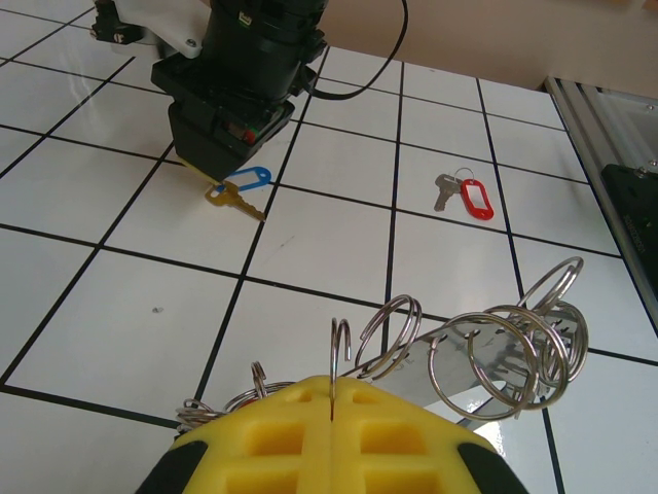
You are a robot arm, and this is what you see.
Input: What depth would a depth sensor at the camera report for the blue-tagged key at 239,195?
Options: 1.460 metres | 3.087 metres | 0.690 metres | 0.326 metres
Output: 0.326 metres
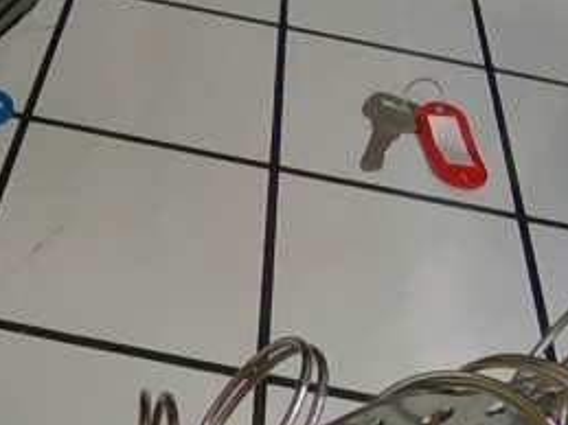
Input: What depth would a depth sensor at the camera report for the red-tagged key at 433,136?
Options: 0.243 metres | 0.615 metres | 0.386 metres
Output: 0.386 metres
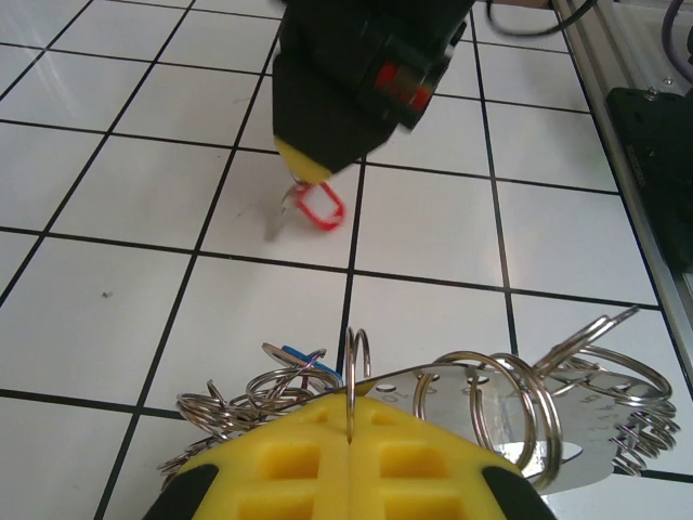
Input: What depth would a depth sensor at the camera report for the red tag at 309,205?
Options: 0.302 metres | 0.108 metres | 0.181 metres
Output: 0.302 metres
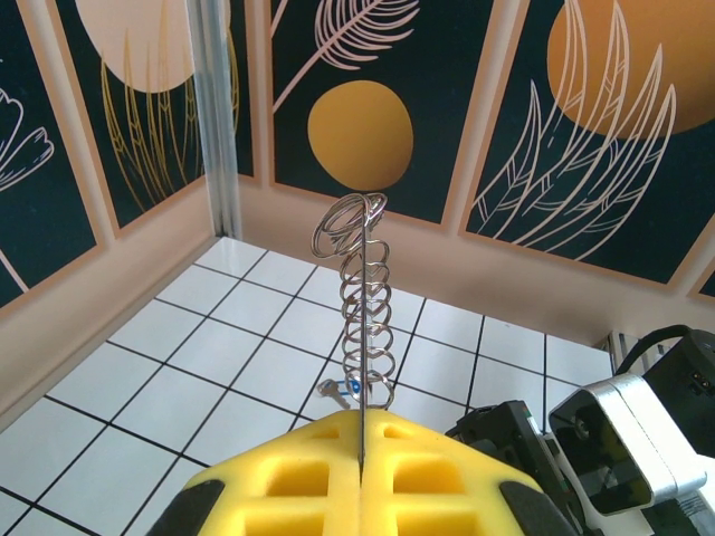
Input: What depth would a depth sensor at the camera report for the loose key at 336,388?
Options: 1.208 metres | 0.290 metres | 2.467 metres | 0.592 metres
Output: 0.592 metres
